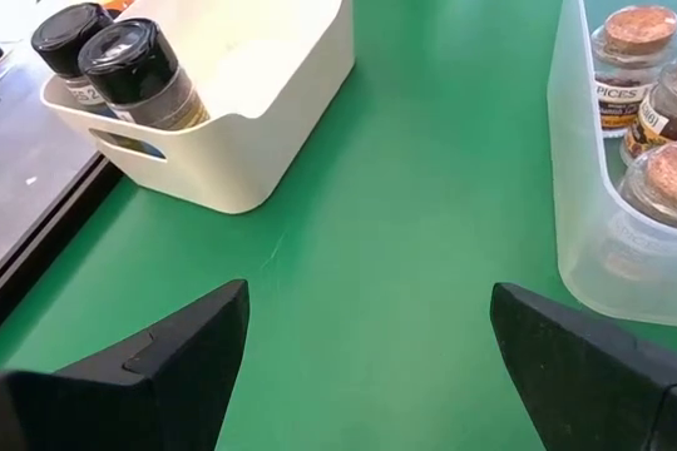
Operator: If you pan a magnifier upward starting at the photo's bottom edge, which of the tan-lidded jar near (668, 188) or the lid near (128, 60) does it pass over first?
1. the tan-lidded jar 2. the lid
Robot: 1
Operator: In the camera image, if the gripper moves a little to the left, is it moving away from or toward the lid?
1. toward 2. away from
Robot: 1
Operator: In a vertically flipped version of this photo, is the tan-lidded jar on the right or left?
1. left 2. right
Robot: 2
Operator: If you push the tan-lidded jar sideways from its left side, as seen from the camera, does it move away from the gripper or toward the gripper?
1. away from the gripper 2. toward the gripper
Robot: 1
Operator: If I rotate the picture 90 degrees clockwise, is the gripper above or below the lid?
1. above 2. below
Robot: 2
